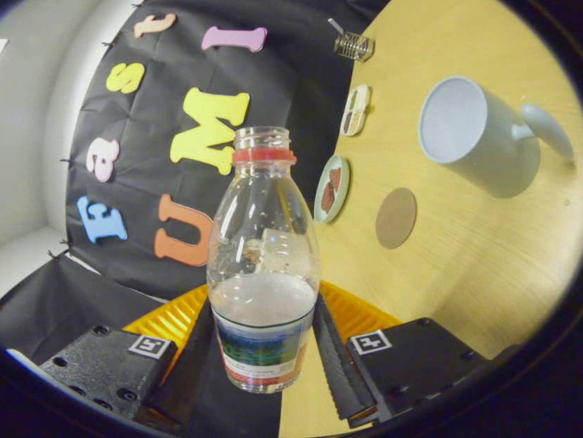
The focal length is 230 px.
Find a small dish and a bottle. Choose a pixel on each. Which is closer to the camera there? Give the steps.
Small dish: at (331, 189), depth ~ 55.8 cm
Bottle: at (264, 262), depth ~ 9.5 cm
Compare the depths: 9.5 < 55.8
Answer: bottle
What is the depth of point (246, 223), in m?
0.098
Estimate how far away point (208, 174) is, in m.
0.881
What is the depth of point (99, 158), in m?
0.980
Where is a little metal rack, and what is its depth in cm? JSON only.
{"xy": [352, 45], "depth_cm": 46.7}
